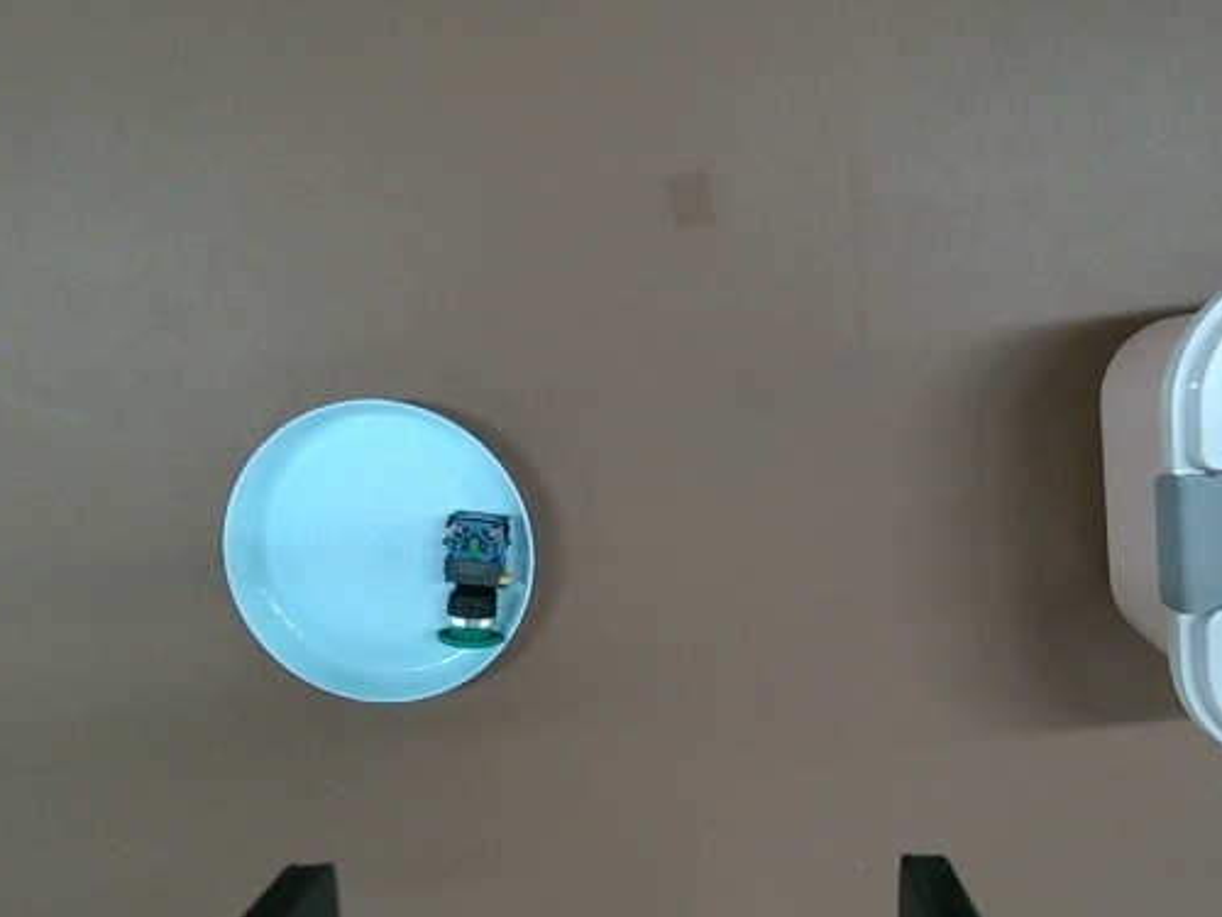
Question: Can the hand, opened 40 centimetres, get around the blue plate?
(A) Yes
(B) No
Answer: A

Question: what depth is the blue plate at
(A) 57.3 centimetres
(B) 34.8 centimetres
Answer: A

